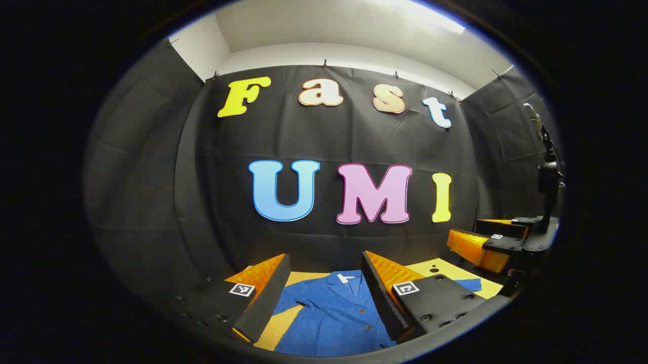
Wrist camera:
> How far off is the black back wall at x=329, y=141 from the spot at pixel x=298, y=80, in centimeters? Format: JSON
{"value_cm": 55.1}
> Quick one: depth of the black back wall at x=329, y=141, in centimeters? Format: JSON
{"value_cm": 79.0}
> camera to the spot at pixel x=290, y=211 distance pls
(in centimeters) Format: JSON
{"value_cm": 74.5}
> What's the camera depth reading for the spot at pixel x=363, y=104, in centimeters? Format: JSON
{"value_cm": 81.7}
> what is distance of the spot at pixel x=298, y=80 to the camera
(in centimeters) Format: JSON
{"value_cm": 82.6}
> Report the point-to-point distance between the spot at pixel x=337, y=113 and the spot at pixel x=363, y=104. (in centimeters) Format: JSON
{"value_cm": 18.1}
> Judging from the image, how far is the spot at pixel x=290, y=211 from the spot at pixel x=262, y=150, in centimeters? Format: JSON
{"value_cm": 37.6}
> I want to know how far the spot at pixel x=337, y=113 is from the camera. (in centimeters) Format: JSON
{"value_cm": 80.6}
